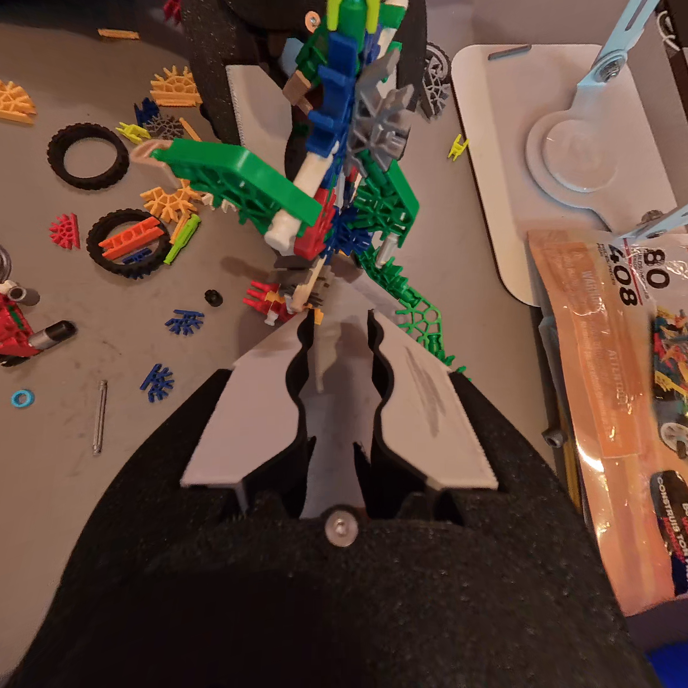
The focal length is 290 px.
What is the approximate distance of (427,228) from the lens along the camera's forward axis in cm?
21.3

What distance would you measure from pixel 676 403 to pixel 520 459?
232 millimetres

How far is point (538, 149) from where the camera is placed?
0.739ft

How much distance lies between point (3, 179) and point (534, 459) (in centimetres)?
31.3

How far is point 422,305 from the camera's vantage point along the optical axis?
0.202 m

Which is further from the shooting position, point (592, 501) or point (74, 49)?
point (74, 49)

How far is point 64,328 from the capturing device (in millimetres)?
165

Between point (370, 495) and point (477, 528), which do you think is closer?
point (477, 528)

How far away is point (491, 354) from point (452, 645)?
0.188m

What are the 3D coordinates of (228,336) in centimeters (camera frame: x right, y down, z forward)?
(-7.4, -0.5, 18.4)

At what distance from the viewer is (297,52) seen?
0.419 ft

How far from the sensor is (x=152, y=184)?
194 mm

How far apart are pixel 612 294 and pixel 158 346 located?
0.307 metres

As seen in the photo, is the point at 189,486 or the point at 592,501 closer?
the point at 189,486

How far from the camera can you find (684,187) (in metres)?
0.245

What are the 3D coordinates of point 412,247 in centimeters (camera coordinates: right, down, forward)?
(5.0, -7.0, 20.9)

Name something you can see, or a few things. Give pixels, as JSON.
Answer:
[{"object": "green spiky connector chain", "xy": [420, 316]}]

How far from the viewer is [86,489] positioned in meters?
0.161
